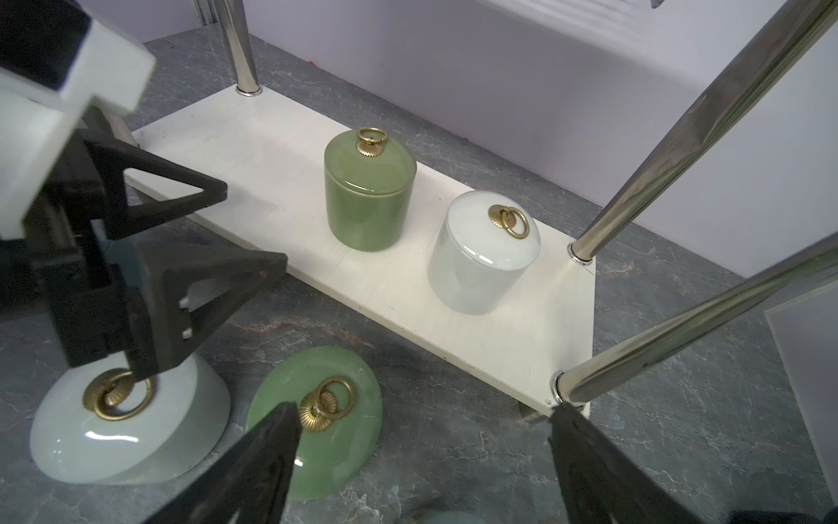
To aim the arm at the green canister @ x=371, y=164, jog it four centimetres to the left and four centimetres up.
The lateral correction needed for the glossy white ceramic canister @ x=146, y=448 is to the left.
Along the tool axis, the green canister @ x=371, y=164 sits beyond the tool tip by seventeen centimetres.
